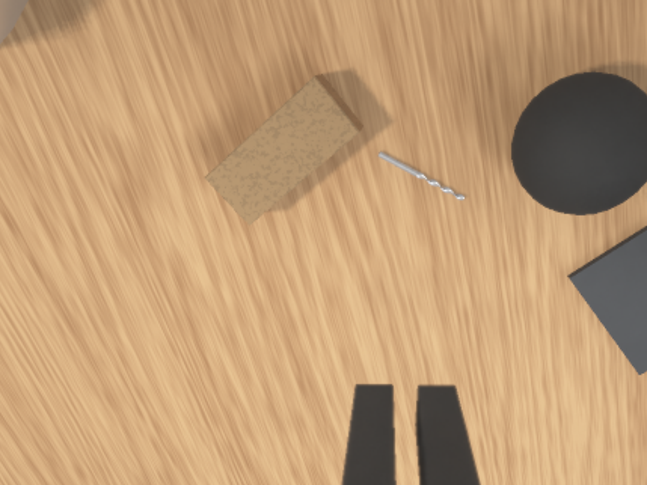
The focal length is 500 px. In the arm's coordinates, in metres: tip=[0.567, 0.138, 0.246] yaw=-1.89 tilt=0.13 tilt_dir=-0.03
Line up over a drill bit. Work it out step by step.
Drill bit: pixel (418, 173)
Spot straight below the gripper: (402, 191)
Offset right in the image ≈ 0.009 m
Offset up in the image ≈ 0.011 m
Image right, in the arm's axes = (cos(yaw), sin(yaw)) = (cos(-1.89), sin(-1.89)) = (-0.314, -0.949)
Image up, in the arm's axes = (-sin(yaw), cos(yaw)) = (0.949, -0.314)
Move = offset right × image right + offset up × image up = 0.009 × (-0.314, -0.949) + 0.011 × (0.949, -0.314) = (0.008, -0.012) m
New position = tip + move = (0.567, 0.138) + (0.008, -0.012) = (0.575, 0.126) m
Length of the move = √(0.008² + (-0.012)²) = 0.014 m
Already lined up (within 0.02 m)? 0.014 < 0.02, so yes
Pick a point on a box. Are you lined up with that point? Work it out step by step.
Box: pixel (285, 149)
Spot straight below the gripper: (402, 191)
Offset right in the image ≈ -0.064 m
Offset up in the image ≈ 0.029 m
Image right, in the arm's axes = (cos(yaw), sin(yaw)) = (cos(-1.89), sin(-1.89)) = (-0.314, -0.949)
Image up, in the arm's axes = (-sin(yaw), cos(yaw)) = (0.949, -0.314)
Move = offset right × image right + offset up × image up = -0.064 × (-0.314, -0.949) + 0.029 × (0.949, -0.314) = (0.048, 0.052) m
New position = tip + move = (0.567, 0.138) + (0.048, 0.052) = (0.615, 0.190) m
Length of the move = √(0.048² + 0.052²) = 0.071 m
Lined up (within 0.02 m)? 0.071 ≥ 0.02, so no
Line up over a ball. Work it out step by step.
Ball: pixel (587, 143)
Spot straight below the gripper: (402, 191)
Offset right in the image ≈ 0.081 m
Offset up in the image ≈ 0.041 m
Image right, in the arm's axes = (cos(yaw), sin(yaw)) = (cos(-1.89), sin(-1.89)) = (-0.314, -0.949)
Image up, in the arm's axes = (-sin(yaw), cos(yaw)) = (0.949, -0.314)
Move = offset right × image right + offset up × image up = 0.081 × (-0.314, -0.949) + 0.041 × (0.949, -0.314) = (0.013, -0.090) m
New position = tip + move = (0.567, 0.138) + (0.013, -0.090) = (0.580, 0.048) m
Length of the move = √(0.013² + (-0.090)²) = 0.091 m
Already lined up (within 0.02 m)? 0.091 ≥ 0.02, so no
